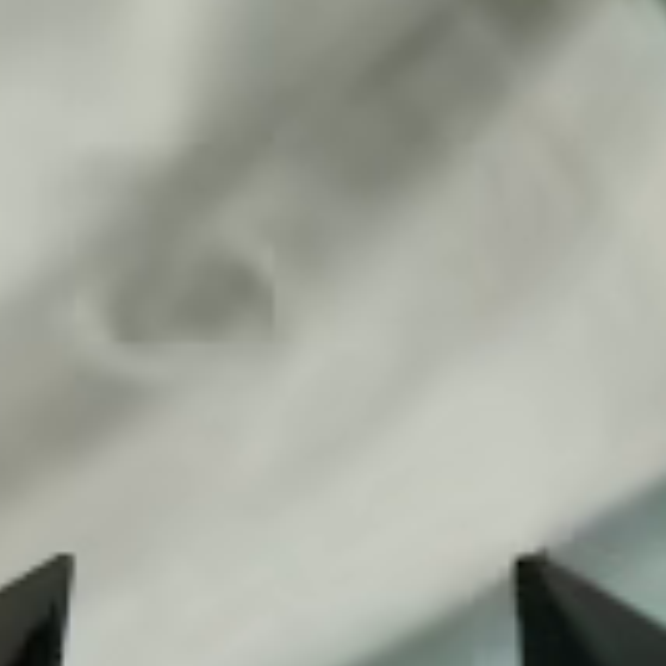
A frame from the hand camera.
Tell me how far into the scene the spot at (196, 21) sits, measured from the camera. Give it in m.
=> About 0.237 m.
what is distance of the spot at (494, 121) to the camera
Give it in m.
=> About 0.222 m.
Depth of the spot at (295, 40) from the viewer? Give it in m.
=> About 0.231 m.
